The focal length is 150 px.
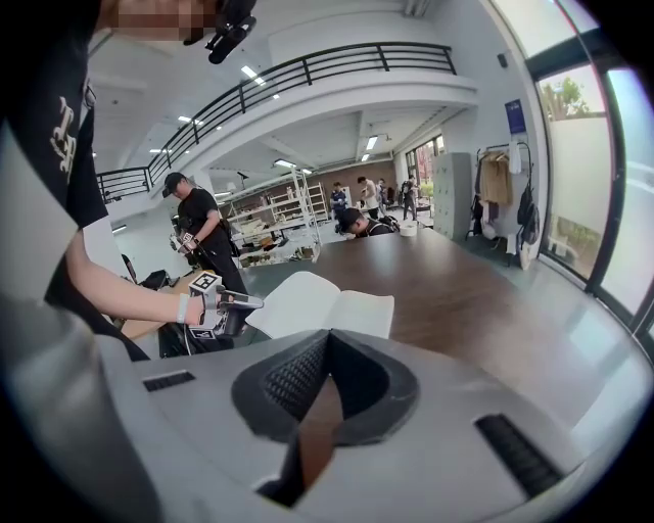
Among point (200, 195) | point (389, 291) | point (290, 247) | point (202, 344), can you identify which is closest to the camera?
point (389, 291)

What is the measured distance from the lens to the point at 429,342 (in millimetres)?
310

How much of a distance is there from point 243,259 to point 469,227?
516.1 cm

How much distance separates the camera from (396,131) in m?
3.524

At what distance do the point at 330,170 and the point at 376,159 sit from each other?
5.768ft

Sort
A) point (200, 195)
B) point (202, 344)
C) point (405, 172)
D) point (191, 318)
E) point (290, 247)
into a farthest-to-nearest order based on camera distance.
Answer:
point (405, 172) → point (290, 247) → point (200, 195) → point (202, 344) → point (191, 318)

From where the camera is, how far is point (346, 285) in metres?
0.612

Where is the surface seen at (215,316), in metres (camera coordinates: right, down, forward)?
(-0.251, 0.128, 0.283)

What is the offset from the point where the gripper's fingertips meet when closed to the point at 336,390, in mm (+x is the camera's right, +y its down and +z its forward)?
(22, 228, 161)

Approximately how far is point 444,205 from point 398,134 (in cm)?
290.3

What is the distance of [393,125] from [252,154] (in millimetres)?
3786

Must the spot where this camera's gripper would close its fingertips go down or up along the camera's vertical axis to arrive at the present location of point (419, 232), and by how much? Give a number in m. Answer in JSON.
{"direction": "up", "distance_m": 0.228}

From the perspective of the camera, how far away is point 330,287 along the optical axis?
521mm

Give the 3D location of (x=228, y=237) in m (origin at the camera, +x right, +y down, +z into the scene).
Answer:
(-1.092, -0.221, 1.494)

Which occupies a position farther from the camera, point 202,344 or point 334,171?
point 334,171

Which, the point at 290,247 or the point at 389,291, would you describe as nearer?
the point at 389,291

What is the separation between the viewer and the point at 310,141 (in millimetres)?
3580

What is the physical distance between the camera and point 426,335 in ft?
1.086

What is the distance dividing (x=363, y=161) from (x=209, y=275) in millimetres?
6122

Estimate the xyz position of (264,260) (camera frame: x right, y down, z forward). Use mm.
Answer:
(-1627, 76, 3687)

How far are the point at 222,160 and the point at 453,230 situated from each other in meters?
5.575

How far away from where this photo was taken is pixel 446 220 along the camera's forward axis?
9.134 ft

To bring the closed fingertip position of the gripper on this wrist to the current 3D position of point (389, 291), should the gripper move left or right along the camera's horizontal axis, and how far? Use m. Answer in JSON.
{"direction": "right", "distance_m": 0.221}

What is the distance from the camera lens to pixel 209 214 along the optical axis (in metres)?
1.219

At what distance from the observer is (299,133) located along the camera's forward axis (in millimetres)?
2974

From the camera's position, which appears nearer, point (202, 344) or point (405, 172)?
point (202, 344)

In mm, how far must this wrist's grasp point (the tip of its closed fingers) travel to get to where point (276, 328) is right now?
293
